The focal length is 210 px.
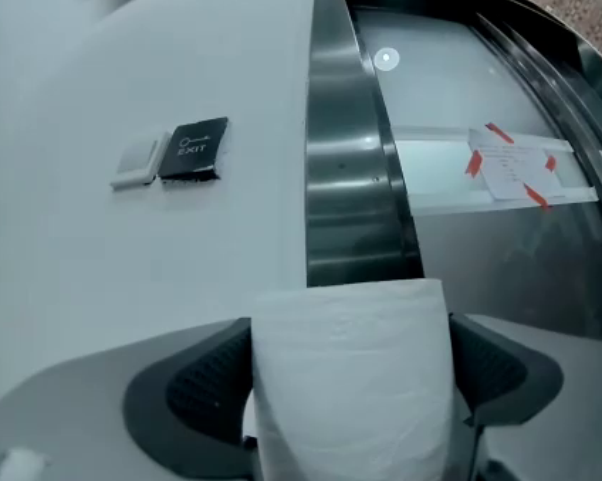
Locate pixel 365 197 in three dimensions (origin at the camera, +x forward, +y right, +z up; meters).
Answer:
(0.165, 0.051, 0.034)

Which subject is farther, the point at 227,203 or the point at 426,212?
the point at 426,212

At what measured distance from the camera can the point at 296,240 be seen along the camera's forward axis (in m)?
0.216

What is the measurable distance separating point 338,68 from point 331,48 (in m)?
0.060

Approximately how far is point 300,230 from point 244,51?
386 millimetres

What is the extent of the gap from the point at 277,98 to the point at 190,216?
0.197 metres

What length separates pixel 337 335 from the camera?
67 mm

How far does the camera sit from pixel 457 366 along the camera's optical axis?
0.207 feet

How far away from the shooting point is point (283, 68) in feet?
0.963

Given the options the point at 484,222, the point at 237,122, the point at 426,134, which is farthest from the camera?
the point at 426,134

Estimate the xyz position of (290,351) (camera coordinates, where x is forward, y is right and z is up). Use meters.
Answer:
(0.070, -0.005, -0.037)

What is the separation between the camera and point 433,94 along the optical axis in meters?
0.459

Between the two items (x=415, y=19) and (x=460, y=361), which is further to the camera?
(x=415, y=19)

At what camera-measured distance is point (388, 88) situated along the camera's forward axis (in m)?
0.485

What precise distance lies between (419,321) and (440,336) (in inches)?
0.42

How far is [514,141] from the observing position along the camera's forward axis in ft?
1.224

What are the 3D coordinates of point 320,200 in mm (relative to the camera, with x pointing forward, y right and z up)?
(171, 15, 32)

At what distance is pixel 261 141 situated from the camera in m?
0.255

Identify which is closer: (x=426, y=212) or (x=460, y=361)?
(x=460, y=361)

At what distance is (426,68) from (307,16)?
43.9 centimetres

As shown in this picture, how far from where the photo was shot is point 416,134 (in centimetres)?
42.8

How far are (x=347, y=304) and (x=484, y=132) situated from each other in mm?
656

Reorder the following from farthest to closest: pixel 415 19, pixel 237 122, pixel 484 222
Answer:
pixel 415 19 > pixel 484 222 > pixel 237 122
